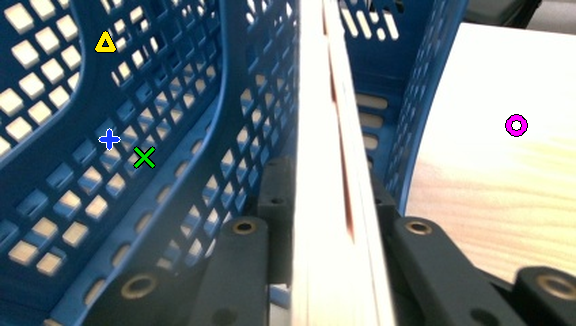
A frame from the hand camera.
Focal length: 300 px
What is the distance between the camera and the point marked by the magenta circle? approximately 24 centimeters
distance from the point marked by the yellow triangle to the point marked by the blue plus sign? approximately 6 centimeters
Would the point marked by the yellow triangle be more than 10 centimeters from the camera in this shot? yes
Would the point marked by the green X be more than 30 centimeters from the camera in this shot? no
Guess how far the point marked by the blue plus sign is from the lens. approximately 18 centimeters
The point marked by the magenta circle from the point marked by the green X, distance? approximately 30 centimeters
